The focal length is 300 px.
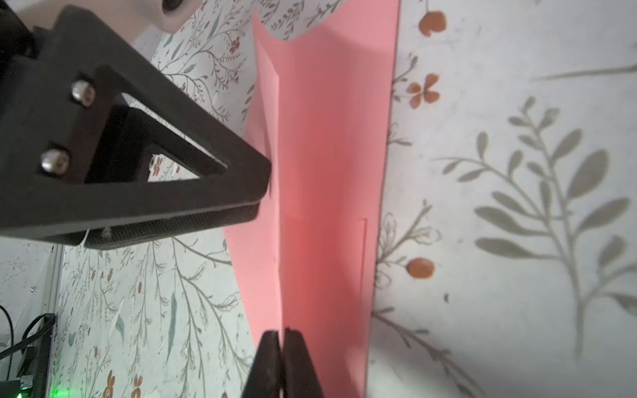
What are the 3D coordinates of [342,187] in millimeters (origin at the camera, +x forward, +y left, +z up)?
(116, -8, 4)

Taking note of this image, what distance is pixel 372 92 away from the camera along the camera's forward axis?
119 millimetres

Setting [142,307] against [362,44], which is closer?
[362,44]

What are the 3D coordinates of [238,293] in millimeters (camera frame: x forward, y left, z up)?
(141, 38, -41)

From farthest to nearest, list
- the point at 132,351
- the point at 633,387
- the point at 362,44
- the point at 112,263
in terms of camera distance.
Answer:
the point at 112,263 → the point at 132,351 → the point at 362,44 → the point at 633,387

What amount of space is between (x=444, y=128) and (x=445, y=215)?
0.086ft

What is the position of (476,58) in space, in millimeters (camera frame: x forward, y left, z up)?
(98, -49, 42)

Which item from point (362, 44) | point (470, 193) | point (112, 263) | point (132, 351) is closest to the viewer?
point (470, 193)

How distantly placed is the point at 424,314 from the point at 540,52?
74 millimetres

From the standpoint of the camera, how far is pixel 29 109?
0.07m

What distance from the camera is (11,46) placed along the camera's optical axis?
79 mm

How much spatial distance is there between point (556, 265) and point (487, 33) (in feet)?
0.22

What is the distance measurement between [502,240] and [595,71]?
4.4cm

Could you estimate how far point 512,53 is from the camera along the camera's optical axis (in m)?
0.09

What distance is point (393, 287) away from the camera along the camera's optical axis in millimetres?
96

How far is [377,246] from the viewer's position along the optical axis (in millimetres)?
103

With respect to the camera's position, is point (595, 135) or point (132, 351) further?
point (132, 351)

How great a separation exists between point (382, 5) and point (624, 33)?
0.261 feet

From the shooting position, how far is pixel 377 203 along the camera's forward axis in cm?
10.6

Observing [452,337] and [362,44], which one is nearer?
[452,337]

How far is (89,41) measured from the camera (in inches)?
3.22

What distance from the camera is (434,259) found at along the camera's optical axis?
91mm

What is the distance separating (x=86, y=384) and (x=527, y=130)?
1.048 ft
